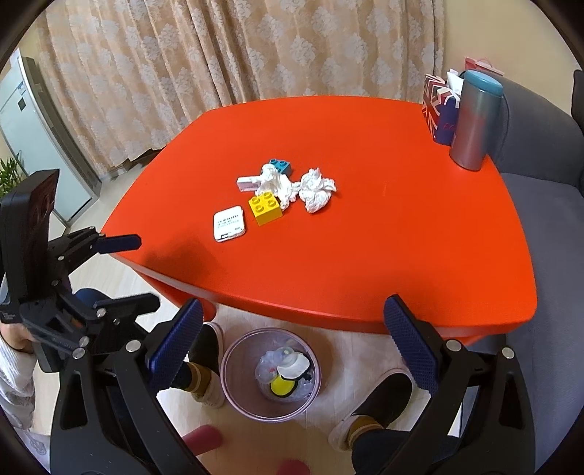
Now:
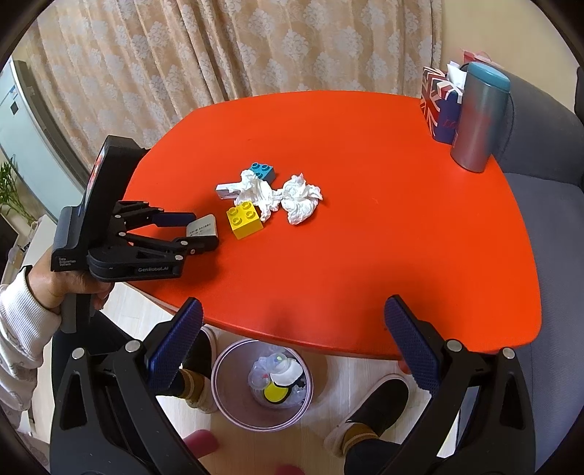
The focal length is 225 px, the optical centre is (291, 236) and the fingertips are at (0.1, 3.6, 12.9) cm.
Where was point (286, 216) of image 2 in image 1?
[303, 205]
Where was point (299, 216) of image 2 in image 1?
[316, 204]
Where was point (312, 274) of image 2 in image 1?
[328, 256]
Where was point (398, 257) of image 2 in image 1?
[402, 244]
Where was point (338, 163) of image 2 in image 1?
[349, 160]
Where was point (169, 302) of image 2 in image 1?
[193, 284]
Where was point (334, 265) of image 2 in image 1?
[348, 248]
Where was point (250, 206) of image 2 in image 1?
[271, 196]
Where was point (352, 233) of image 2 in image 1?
[363, 221]
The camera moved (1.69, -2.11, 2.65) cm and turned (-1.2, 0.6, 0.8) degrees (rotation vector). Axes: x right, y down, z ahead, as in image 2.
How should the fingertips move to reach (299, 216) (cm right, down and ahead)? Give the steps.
Same point in image 1: (316, 204)
Lens distortion: small
With the camera's turn undone = (316, 204) rotated by (1.2, -0.6, -0.8) degrees = (313, 199)
Shift in y = 199 − 216 = -17 px
Pixels from centre = 199 − 236 = -37 px
Depth = (focal length × move down − pixels from centre × move ahead) / shift = (225 × (-2.11) − (-37) × 2.65) / (-17) = (-474.75 − (-98.05)) / (-17) = -376.7 / (-17) = 22.2 cm
Right of the camera = (x − centre x) × depth / focal length = (299 − 291) × 22.2 / 225 = 0.8 cm
Down from the camera = (y − centre y) × depth / focal length = (216 − 236) × 22.2 / 225 = -2.0 cm
Offset = (right, down, depth) − fingertips = (0.8, -2.0, 22.2) − (0.1, 3.6, 12.9) = (0.7, -5.6, 9.3) cm
Would the fingertips close on that exact spot? no
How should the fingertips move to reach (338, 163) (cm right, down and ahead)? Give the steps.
Same point in image 1: (349, 160)
Lens distortion: small
With the camera's turn undone = (349, 160) rotated by (1.2, -0.6, -0.8) degrees = (346, 154)
Shift in y = 154 − 163 = -9 px, too small to triangulate
Depth by eye ≈ 28.9 cm
Right of the camera ≈ 6.4 cm
Down from the camera ≈ -9.9 cm
Offset = (right, down, depth) − fingertips = (6.4, -9.9, 28.9) − (0.1, 3.6, 12.9) = (6.3, -13.5, 16.0) cm
Would the fingertips close on that exact spot? no
